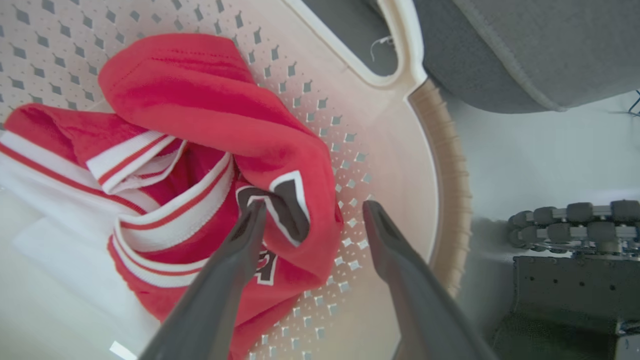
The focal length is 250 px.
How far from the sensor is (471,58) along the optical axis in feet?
0.662

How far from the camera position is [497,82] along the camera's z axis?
0.206 m

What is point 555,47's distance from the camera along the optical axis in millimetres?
169

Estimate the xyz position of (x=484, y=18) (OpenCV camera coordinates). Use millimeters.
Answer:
(125, -117, 176)

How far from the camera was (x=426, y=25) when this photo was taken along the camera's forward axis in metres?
0.202

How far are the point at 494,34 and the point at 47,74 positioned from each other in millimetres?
307

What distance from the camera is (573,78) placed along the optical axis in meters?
0.180

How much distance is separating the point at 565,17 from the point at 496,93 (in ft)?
0.229

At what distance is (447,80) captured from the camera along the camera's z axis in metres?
0.226

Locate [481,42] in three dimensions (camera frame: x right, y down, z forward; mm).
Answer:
(130, -105, 189)

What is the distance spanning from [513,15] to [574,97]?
9.6cm

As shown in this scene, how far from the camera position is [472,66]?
0.206m

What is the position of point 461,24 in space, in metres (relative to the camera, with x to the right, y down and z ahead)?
(0.112, -0.118, 0.187)

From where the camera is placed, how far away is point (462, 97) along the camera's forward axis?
233mm

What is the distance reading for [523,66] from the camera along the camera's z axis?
0.615ft
